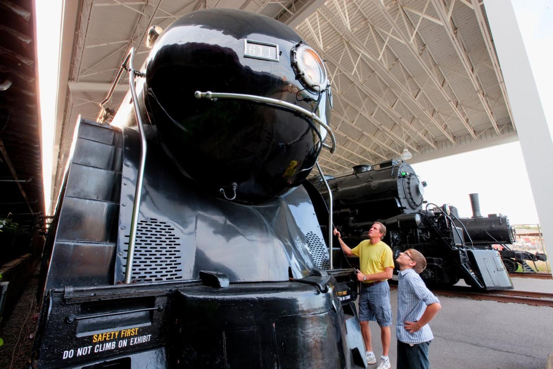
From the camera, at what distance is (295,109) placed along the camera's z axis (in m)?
1.60

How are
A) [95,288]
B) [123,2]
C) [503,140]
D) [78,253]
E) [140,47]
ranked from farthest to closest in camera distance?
[503,140]
[140,47]
[123,2]
[78,253]
[95,288]

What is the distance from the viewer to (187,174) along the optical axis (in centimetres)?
188

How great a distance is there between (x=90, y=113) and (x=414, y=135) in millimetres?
19194

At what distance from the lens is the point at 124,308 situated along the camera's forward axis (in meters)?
1.19

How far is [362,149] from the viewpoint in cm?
2331

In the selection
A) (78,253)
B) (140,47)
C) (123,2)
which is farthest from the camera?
(140,47)

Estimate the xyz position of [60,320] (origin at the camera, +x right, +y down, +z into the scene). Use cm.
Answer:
(-75, 47, 103)

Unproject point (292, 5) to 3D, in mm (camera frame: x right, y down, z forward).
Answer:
(532, -5782, 9617)

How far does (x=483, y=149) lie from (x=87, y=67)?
21.4 meters

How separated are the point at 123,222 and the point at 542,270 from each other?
18.6 m

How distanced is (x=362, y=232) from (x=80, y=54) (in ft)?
35.0

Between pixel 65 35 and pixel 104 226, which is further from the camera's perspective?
pixel 65 35

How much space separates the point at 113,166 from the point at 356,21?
12988 millimetres

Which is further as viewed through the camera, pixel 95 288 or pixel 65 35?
pixel 65 35

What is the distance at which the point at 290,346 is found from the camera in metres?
1.24

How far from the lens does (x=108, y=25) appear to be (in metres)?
9.34

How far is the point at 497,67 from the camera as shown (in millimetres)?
12219

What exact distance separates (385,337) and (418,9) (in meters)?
12.3

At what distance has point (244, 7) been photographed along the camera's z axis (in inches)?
367

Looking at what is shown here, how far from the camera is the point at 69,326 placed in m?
1.05

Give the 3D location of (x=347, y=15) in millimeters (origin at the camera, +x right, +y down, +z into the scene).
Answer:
(2659, -6314, 11156)

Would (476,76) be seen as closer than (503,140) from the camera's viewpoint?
Yes
